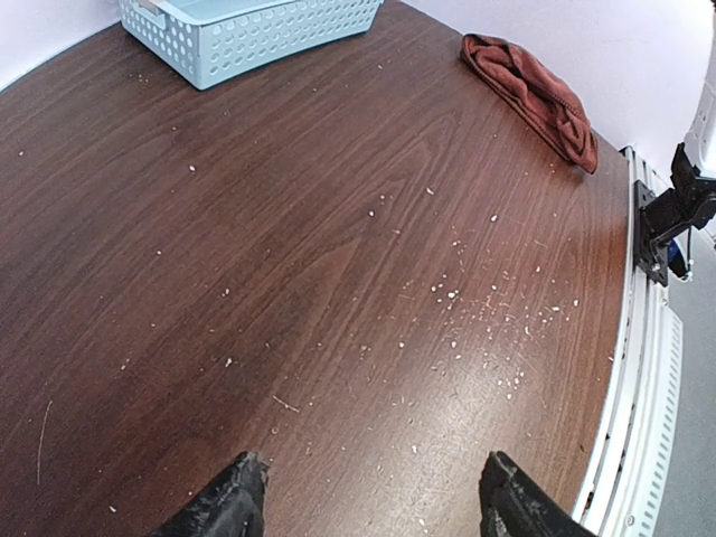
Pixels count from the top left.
For alignment with the light-blue basket near [213, 41], is a left correction of the hand required?
Yes
Would the light-blue basket near [213, 41] remain out ahead of the end effector after it moves 60 cm forward?
No
Check the wrist cam and decide if the hand goes up or down to aim at the light-blue basket near [213, 41].
up
